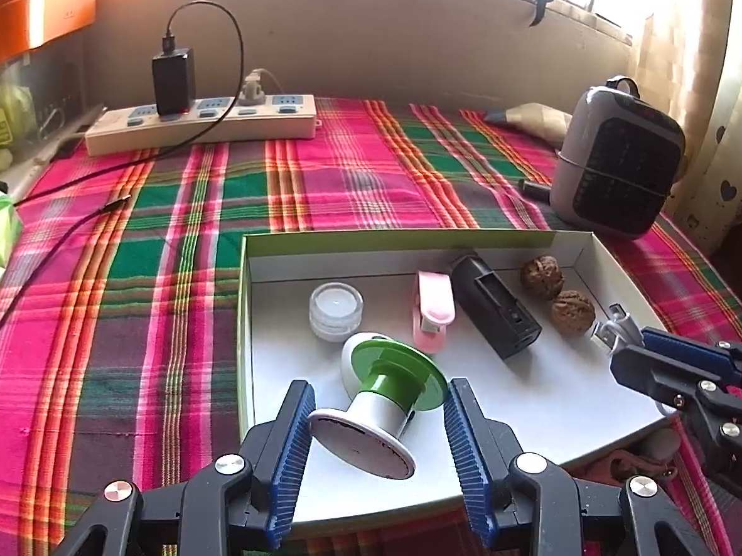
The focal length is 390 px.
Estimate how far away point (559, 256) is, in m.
0.26
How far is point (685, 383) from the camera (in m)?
0.11
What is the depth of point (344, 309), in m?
0.19
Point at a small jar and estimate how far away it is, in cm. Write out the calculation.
Pixel: (334, 304)
Endpoints: (335, 282), (335, 342)
Size in pixels = 342 − 282 = 60 px
Physical size ≈ 3.1 cm
Distance from the camera = focal length × physical size ÷ size in pixels = 390 × 3.1 ÷ 60 = 20.1 cm
